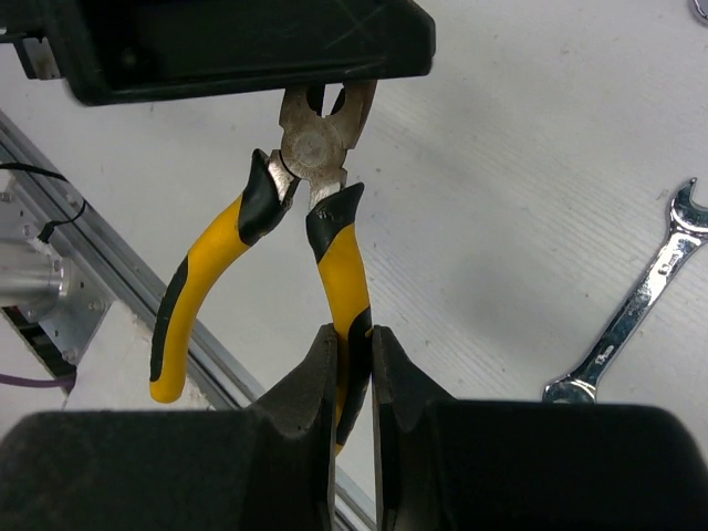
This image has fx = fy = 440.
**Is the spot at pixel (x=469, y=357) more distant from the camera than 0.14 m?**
Yep

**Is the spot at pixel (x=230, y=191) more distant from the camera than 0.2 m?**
Yep

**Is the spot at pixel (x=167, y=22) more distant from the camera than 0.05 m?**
Yep

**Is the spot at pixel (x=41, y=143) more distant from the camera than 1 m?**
Nope

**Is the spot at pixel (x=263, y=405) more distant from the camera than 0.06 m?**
Yep

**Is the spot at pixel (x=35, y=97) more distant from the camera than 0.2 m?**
Yep

